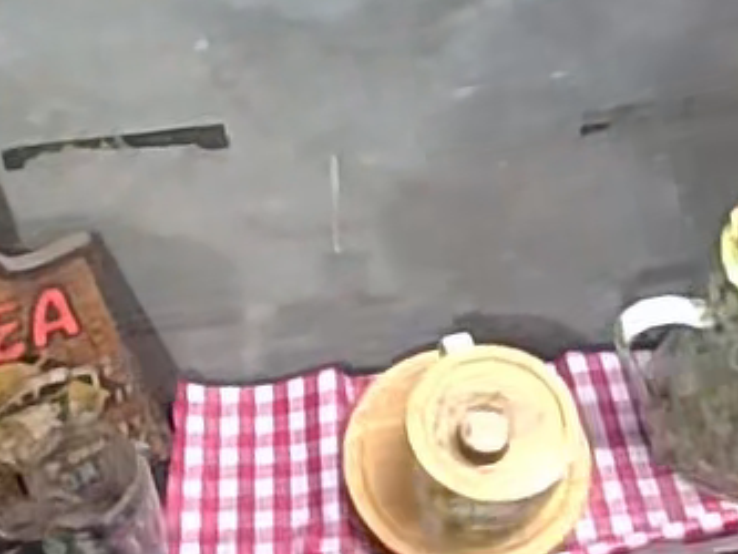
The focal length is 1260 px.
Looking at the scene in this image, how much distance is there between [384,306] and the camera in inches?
34.44

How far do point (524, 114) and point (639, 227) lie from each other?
0.471 feet

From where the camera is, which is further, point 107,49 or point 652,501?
point 652,501

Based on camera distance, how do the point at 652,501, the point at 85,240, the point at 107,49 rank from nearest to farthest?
1. the point at 107,49
2. the point at 85,240
3. the point at 652,501

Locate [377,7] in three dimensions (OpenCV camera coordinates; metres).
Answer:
(0.005, -0.137, 0.634)

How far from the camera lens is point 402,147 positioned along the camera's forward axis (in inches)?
28.87

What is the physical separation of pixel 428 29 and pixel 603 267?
268 millimetres

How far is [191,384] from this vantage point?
90.0 cm

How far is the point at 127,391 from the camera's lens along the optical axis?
0.818 metres

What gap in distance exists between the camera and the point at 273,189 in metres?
0.745

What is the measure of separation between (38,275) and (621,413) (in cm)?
41.2

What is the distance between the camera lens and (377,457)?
0.838 meters

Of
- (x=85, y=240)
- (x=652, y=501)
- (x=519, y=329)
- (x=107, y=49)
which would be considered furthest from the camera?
(x=519, y=329)

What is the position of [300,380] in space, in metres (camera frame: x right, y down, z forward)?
(-0.049, 0.073, 0.903)

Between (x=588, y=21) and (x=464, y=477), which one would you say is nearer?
(x=588, y=21)

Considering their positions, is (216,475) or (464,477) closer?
(464,477)

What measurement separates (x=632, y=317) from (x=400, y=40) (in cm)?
22.7

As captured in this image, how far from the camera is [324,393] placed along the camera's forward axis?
883mm

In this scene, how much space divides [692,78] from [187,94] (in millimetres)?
286

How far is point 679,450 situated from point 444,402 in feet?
0.604

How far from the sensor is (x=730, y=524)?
81.8 cm

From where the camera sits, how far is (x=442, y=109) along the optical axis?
0.708m

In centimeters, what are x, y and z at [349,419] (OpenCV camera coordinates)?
(-1.4, 9.8, 87.4)
